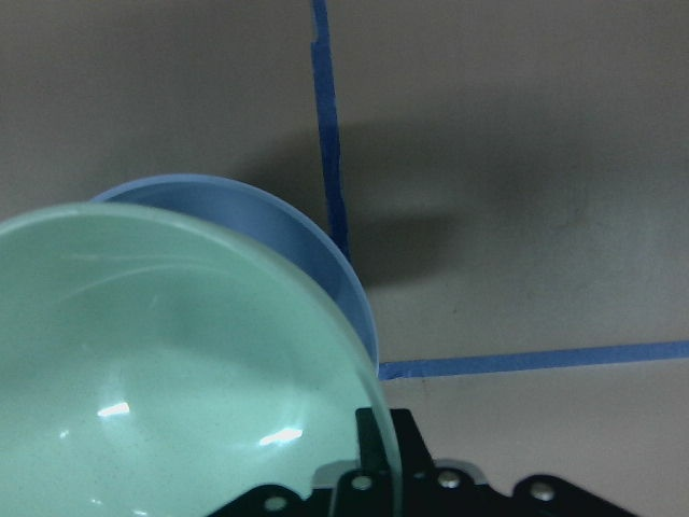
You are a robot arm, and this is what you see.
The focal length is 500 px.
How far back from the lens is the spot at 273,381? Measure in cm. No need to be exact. 18 cm or so.
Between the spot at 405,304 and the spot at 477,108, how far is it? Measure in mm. Estimated: 108 mm.
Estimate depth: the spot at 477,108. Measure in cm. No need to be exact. It's about 25 cm away.
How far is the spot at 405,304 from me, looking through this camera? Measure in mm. About 270 mm.
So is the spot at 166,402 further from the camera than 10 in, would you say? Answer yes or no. No.
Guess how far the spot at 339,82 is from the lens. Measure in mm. Roughly 252 mm.
